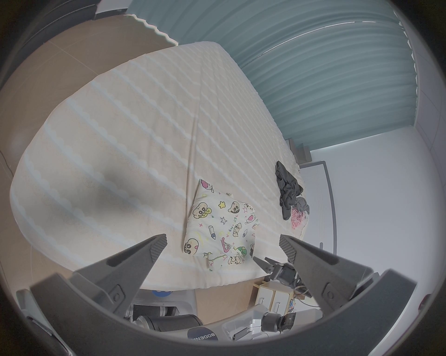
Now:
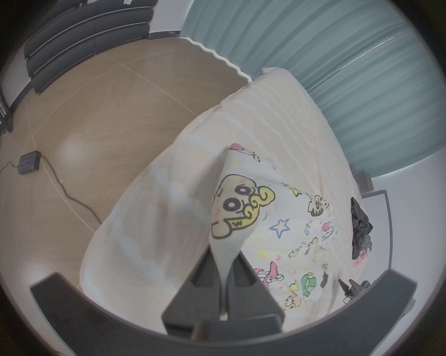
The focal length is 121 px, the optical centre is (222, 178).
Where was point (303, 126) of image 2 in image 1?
[192, 84]
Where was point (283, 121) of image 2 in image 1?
[156, 78]
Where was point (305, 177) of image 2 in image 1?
[166, 121]
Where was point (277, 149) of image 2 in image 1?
[130, 98]
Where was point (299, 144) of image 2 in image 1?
[170, 96]
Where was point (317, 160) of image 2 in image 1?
[201, 112]
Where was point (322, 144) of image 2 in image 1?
[226, 103]
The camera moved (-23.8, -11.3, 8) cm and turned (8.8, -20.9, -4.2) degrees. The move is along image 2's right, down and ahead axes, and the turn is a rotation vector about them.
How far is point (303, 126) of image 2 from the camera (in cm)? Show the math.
Match in image 1: (192, 84)
Lens distortion: too large to triangulate
Depth by eye ~ 37.5 cm
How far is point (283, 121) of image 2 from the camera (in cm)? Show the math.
Match in image 1: (156, 78)
Lens distortion: too large to triangulate
Depth by eye ~ 30.0 cm
